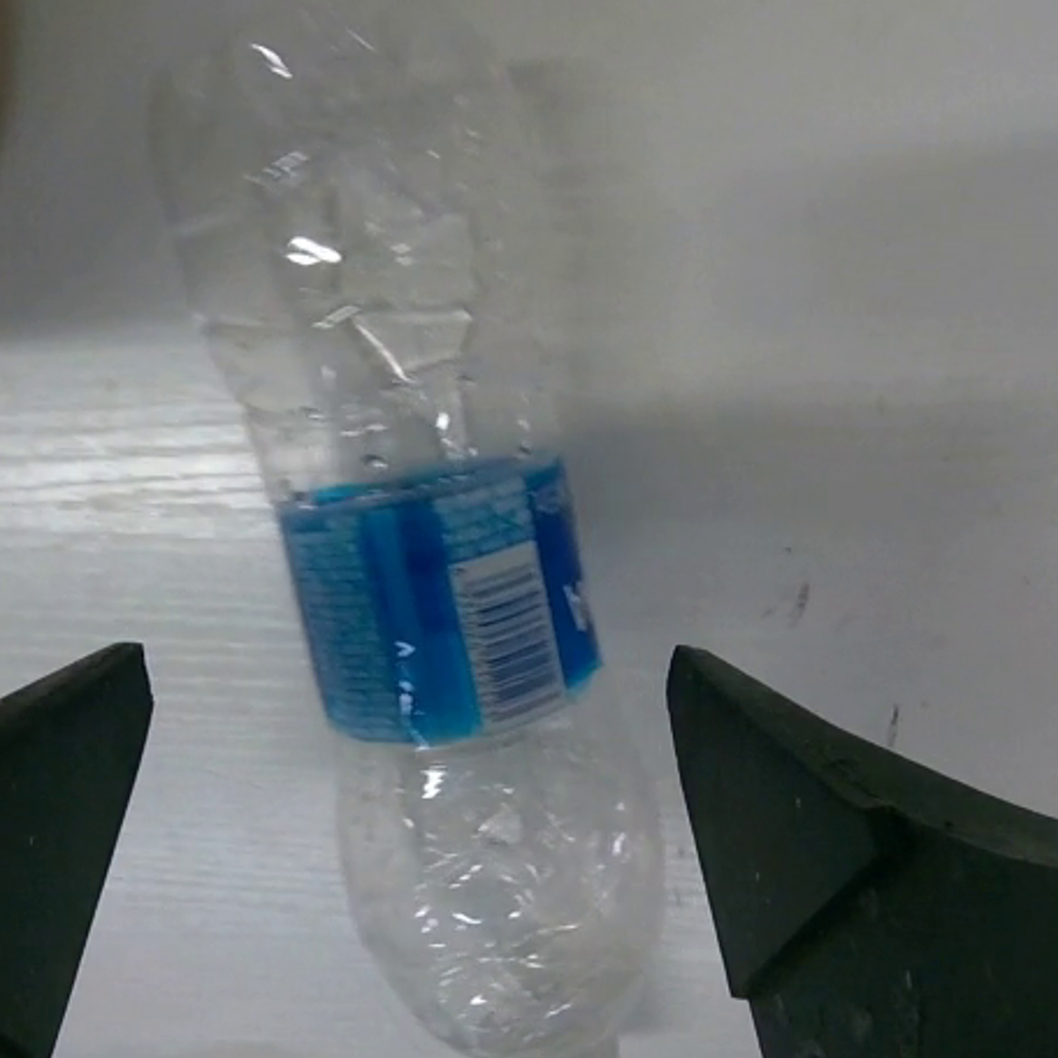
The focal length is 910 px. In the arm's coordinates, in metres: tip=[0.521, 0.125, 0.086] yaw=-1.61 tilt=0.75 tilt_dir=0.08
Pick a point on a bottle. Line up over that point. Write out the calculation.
Bottle: at (432, 625)
Going straight down, the gripper lands at: (411, 656)
Error right in the image ≈ 0.004 m
Error up in the image ≈ 0.005 m
Image right, in the arm's axes = (cos(yaw), sin(yaw)) = (cos(-1.61), sin(-1.61)) = (-0.039, -0.999)
Image up, in the arm's axes = (-sin(yaw), cos(yaw)) = (0.999, -0.039)
Move = error right · image right + error up · image up = 0.004 · (-0.039, -0.999) + 0.005 · (0.999, -0.039) = (0.005, -0.004) m
New position = tip + move = (0.521, 0.125) + (0.005, -0.004) = (0.526, 0.121) m
Length of the move = √(0.005² + (-0.004)²) = 0.006 m
Lined up to begin with (within 0.02 m)? 0.006 < 0.02, so yes
